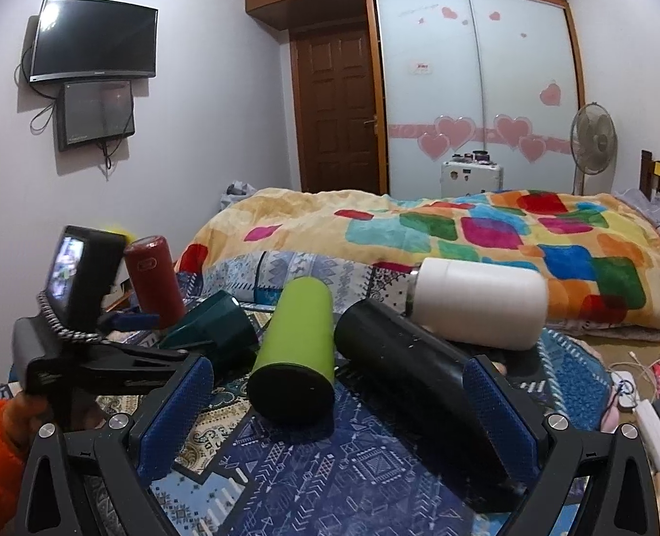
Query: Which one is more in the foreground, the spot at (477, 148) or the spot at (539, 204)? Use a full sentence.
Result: Of the spot at (477, 148) and the spot at (539, 204), the one in front from the camera's view is the spot at (539, 204).
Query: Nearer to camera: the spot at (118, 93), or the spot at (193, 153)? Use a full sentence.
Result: Of the spot at (118, 93) and the spot at (193, 153), nearest the camera position is the spot at (118, 93).
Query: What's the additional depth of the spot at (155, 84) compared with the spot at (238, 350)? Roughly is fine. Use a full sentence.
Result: The range offset of the spot at (155, 84) beyond the spot at (238, 350) is 92 cm.
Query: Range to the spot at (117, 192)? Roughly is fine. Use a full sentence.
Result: The spot at (117, 192) appears at a camera distance of 111 cm.
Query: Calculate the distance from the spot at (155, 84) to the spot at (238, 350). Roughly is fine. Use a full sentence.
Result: Taking depth into account, the spot at (155, 84) and the spot at (238, 350) are 166 cm apart.
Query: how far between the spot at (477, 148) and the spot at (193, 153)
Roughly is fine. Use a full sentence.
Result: The distance of the spot at (477, 148) from the spot at (193, 153) is about 184 cm.
